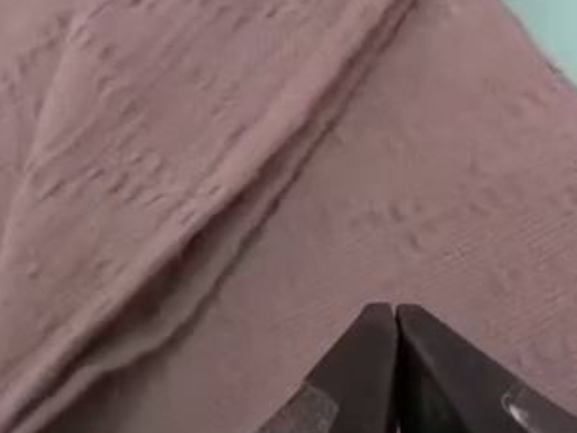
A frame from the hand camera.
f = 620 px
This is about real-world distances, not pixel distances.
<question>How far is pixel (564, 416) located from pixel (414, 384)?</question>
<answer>1 inch.</answer>
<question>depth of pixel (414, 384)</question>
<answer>3 inches.</answer>
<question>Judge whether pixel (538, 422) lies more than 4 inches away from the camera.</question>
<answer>No.</answer>
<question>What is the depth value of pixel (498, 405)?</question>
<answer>3 inches.</answer>
